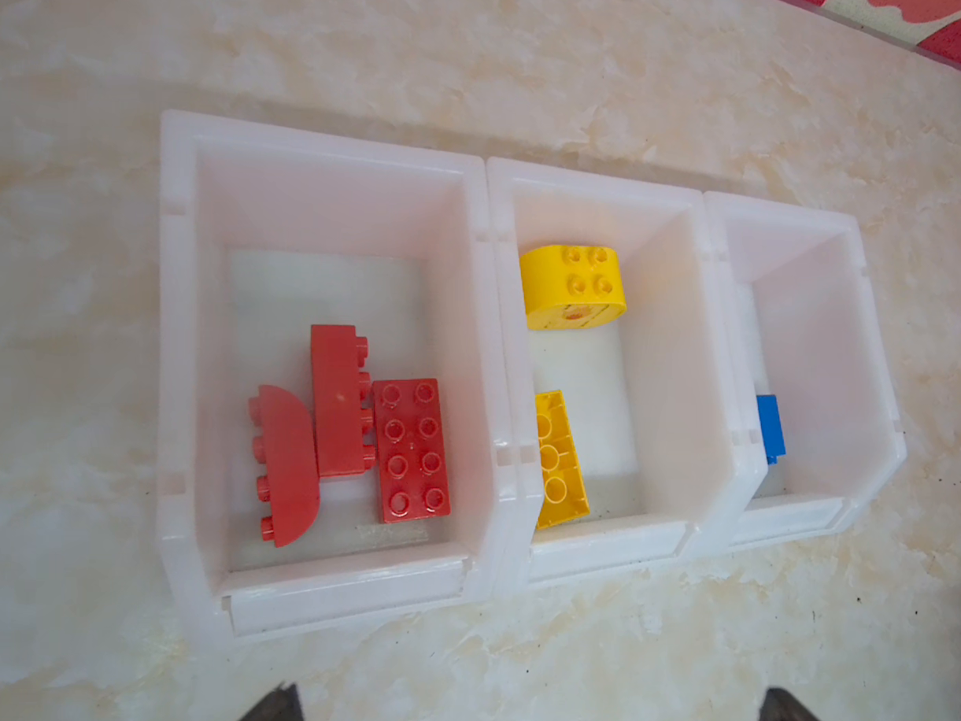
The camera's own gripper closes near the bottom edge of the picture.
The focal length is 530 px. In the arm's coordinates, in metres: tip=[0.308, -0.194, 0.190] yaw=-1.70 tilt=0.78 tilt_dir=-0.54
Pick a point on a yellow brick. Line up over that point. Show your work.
Yellow brick: at (574, 286)
Where the gripper would land: (397, 620)
Offset right in the picture: about 0.080 m
Offset up in the picture: about 0.153 m
Picture right, in the arm's axes = (cos(yaw), sin(yaw)) = (cos(-1.70), sin(-1.70)) = (-0.129, -0.992)
Picture up, in the arm's axes = (-sin(yaw), cos(yaw)) = (0.992, -0.129)
Move = offset right * picture right + offset up * picture up = 0.080 * (-0.129, -0.992) + 0.153 * (0.992, -0.129) = (0.141, -0.099) m
Target = tip + move = (0.308, -0.194) + (0.141, -0.099) = (0.449, -0.293) m
Distance to move = sqrt(0.141^2 + (-0.099)^2) = 0.172 m
Already lined up (within 0.02 m)? 0.172 >= 0.02, so no
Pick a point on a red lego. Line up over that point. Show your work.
Red lego: at (406, 400)
Where the gripper would land: (397, 620)
Offset right in the picture: about 0.001 m
Offset up in the picture: about 0.095 m
Picture right, in the arm's axes = (cos(yaw), sin(yaw)) = (cos(-1.70), sin(-1.70)) = (-0.129, -0.992)
Picture up, in the arm's axes = (-sin(yaw), cos(yaw)) = (0.992, -0.129)
Move = offset right * picture right + offset up * picture up = 0.001 * (-0.129, -0.992) + 0.095 * (0.992, -0.129) = (0.094, -0.013) m
Target = tip + move = (0.308, -0.194) + (0.094, -0.013) = (0.402, -0.207) m
Distance to move = sqrt(0.094^2 + (-0.013)^2) = 0.095 m
Already lined up (within 0.02 m)? 0.095 >= 0.02, so no
